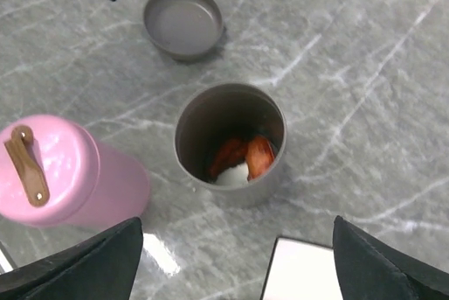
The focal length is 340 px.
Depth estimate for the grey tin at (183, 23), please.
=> 19.7 in.
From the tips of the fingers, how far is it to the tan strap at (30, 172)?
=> 9.9 in.
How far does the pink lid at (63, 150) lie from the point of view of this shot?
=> 12.4 in.
